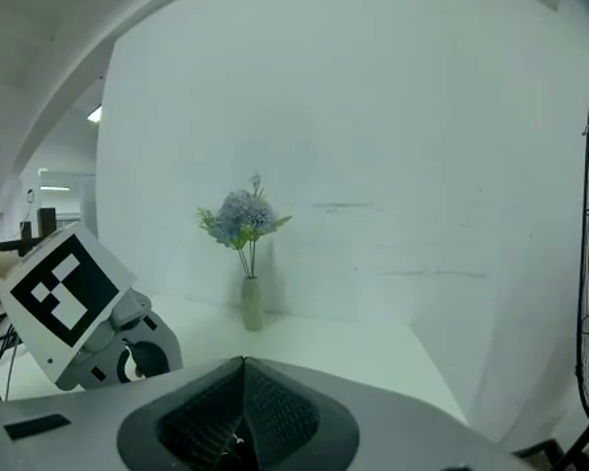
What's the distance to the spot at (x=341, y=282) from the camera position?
497 mm from the camera.

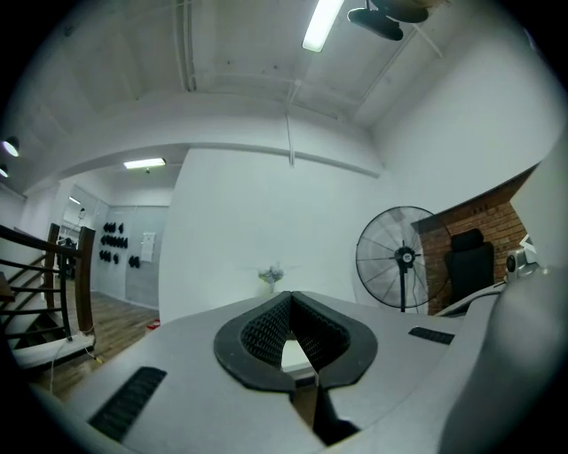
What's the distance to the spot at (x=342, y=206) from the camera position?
1283 mm from the camera.

